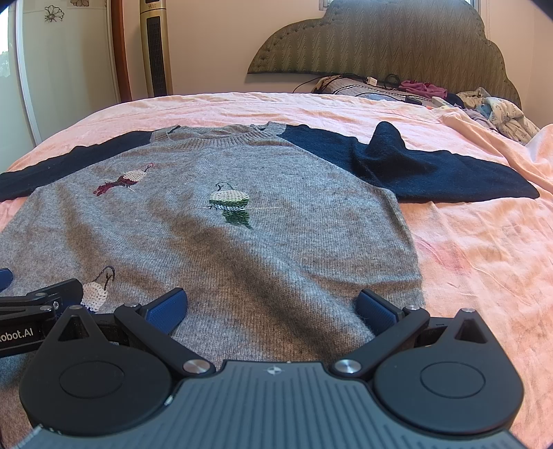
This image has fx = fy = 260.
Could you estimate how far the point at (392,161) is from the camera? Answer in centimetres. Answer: Approx. 28.4 centimetres.
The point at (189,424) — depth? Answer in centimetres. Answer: Approx. 3.7 centimetres.
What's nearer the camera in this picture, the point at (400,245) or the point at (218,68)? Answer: The point at (400,245).
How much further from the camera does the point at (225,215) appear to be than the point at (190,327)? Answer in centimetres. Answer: Approx. 7.4 centimetres.
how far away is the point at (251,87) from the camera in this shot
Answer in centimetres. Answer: Approx. 126.6 centimetres.
